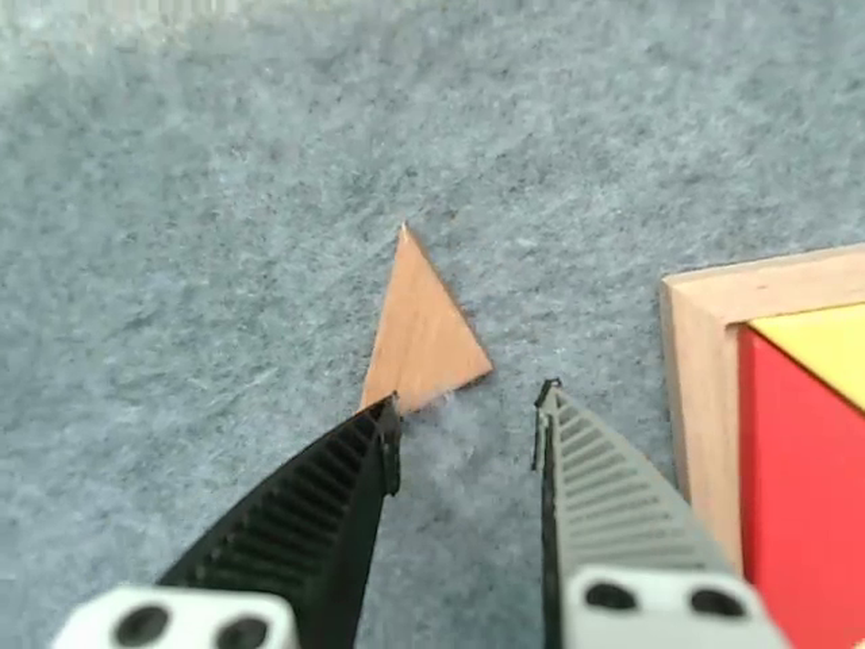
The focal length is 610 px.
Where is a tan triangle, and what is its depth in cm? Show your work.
Location: (422, 331)
Edges: (382, 316), (476, 338)
Size in the image = sqrt((476 - 382)**2 + (338 - 316)**2) = 97 px
Physical size ~ 2.1 cm
Depth = focal length * physical size / size in the image = 610 * 2.1 / 97 = 13.2 cm
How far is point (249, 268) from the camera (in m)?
0.129
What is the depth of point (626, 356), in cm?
12.9
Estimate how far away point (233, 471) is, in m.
0.143
